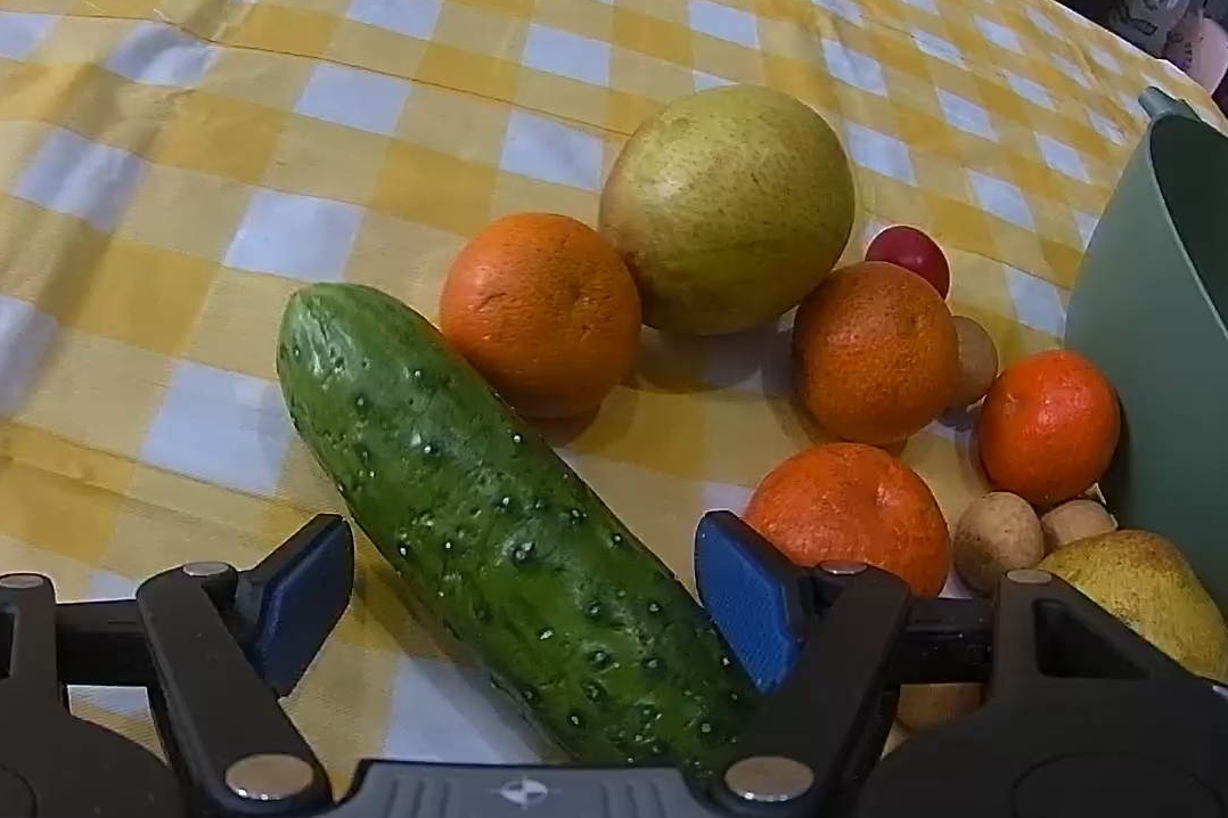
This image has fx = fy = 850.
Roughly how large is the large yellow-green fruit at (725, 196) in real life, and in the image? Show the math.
True span ≈ 5.7 cm
Opposite edges: (678, 101), (782, 312)
Span in pixels = √((782 − 678)² + (312 − 101)²) = 235 px
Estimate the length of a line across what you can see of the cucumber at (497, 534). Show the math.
True span ≈ 3.5 cm
Opposite edges: (423, 605), (568, 468)
Span in pixels = √((568 − 423)² + (605 − 468)²) = 199 px
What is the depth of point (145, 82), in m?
0.23
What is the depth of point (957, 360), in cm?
20.1
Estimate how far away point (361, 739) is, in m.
0.14
